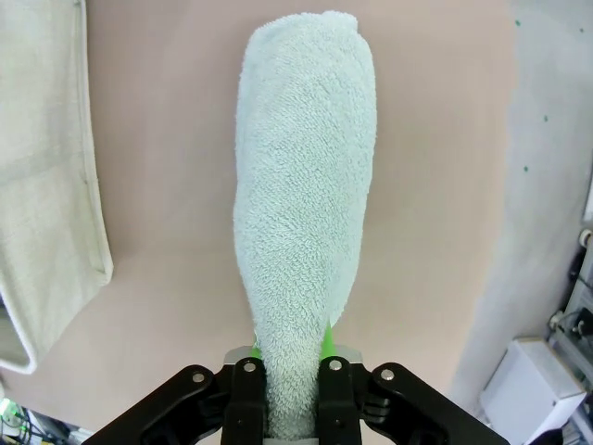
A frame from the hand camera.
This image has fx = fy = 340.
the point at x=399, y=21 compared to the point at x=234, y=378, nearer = The point at x=234, y=378.
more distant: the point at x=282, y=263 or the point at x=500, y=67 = The point at x=500, y=67.
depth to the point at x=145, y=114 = 0.238 metres.
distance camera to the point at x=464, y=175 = 0.261 metres.
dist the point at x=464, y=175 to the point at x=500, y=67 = 0.104 metres.
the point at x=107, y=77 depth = 0.224 metres.
